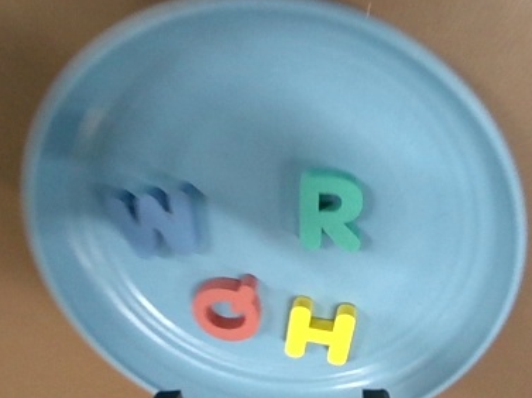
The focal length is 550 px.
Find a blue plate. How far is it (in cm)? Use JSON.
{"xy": [227, 92], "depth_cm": 20.9}
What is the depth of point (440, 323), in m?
0.239
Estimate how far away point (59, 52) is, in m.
0.213
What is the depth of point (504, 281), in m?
0.215
